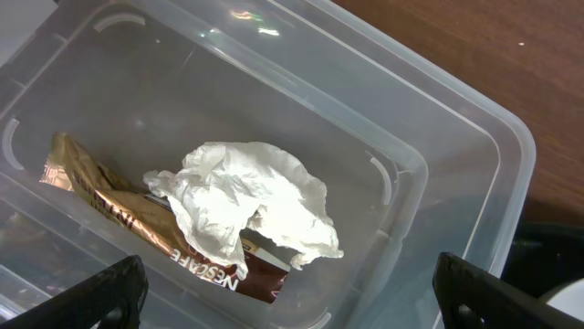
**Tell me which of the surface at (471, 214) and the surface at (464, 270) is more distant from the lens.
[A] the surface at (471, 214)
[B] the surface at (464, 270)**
[A]

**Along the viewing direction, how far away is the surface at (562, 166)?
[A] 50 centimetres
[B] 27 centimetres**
[B]

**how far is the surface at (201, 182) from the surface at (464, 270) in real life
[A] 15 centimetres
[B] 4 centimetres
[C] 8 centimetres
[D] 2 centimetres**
[A]

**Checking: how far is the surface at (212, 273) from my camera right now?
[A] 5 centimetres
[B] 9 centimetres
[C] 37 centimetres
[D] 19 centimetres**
[D]

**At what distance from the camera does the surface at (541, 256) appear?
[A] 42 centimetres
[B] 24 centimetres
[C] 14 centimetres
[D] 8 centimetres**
[B]

